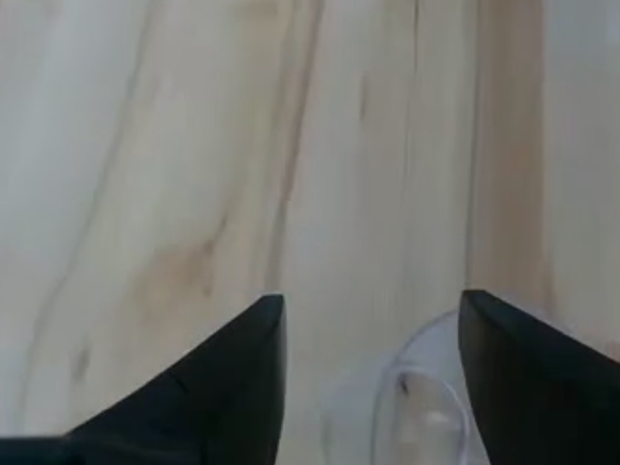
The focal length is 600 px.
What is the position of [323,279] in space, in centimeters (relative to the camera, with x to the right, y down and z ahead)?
(0.5, 1.7, 21.8)

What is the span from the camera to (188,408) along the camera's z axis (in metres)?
0.066

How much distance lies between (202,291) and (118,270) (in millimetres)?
29

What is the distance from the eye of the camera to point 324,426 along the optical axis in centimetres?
20.6

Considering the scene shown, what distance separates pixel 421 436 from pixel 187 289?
0.096 metres

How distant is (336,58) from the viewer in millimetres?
240

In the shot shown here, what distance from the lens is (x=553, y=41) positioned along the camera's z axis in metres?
0.262

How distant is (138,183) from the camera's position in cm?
21.3

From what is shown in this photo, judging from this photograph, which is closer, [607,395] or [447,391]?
[607,395]

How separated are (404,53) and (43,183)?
14.8 centimetres

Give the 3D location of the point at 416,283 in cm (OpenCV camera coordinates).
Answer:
(3.9, 1.9, 22.4)

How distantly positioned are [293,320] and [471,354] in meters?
0.118

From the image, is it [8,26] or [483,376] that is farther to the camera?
[8,26]

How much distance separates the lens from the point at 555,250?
0.239 m

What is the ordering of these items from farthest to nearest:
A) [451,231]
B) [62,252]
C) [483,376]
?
1. [451,231]
2. [62,252]
3. [483,376]

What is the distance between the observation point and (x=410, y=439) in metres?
0.211

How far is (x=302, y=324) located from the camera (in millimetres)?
213

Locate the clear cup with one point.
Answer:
[401, 434]
